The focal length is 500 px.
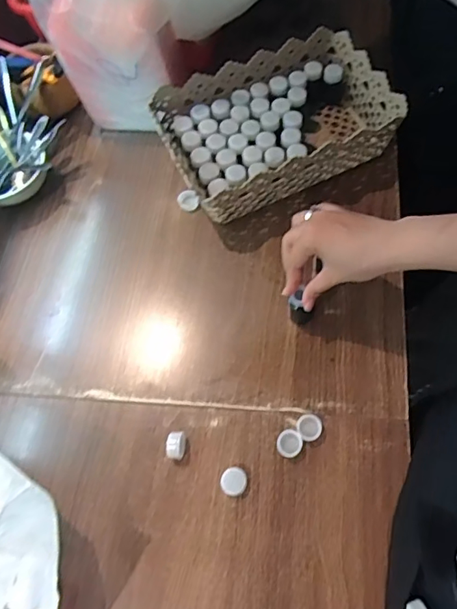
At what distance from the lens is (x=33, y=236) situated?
2.240 feet

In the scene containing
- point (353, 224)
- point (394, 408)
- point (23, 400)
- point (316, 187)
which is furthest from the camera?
point (316, 187)

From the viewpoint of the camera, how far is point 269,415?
1.821 ft

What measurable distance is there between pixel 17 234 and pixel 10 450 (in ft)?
0.91

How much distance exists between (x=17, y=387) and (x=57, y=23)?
16.86 inches

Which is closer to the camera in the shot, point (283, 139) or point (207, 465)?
point (207, 465)

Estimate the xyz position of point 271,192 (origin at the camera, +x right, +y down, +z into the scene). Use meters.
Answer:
(0.056, -0.145, 0.629)

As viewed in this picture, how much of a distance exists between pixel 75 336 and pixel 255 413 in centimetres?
23.4

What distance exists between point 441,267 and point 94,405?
39.7cm

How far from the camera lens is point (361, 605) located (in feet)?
1.57

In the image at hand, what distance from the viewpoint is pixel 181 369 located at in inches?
23.10

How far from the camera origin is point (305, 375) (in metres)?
0.56

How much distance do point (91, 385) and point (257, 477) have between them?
212 millimetres

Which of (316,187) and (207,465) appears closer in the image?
(207,465)

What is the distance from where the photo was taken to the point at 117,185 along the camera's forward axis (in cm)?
70.2

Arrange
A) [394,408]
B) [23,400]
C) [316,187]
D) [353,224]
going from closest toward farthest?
[353,224] < [394,408] < [23,400] < [316,187]

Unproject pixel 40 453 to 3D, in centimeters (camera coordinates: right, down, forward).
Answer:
(-19.4, 15.4, 56.9)

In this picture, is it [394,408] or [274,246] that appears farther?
[274,246]

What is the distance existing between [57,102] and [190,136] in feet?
0.70

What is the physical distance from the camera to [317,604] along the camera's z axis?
48.4cm

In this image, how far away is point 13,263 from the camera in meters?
0.67

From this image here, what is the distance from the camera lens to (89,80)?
0.66m

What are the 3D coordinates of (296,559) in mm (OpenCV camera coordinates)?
(68, 244, 502)
